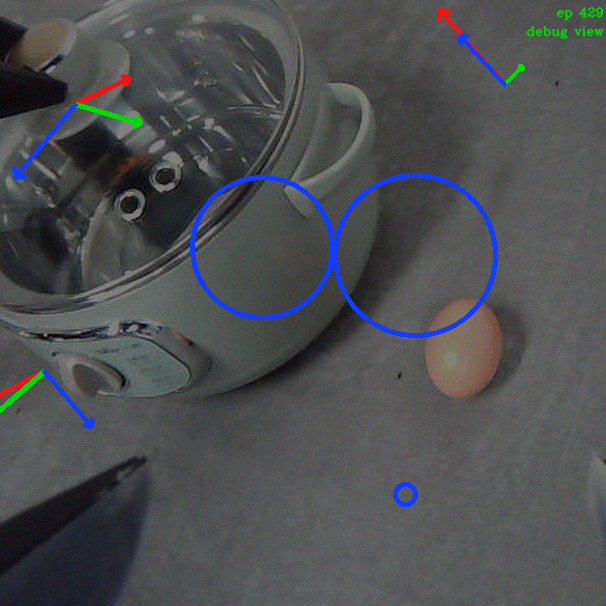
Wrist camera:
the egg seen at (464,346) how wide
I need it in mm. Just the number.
42
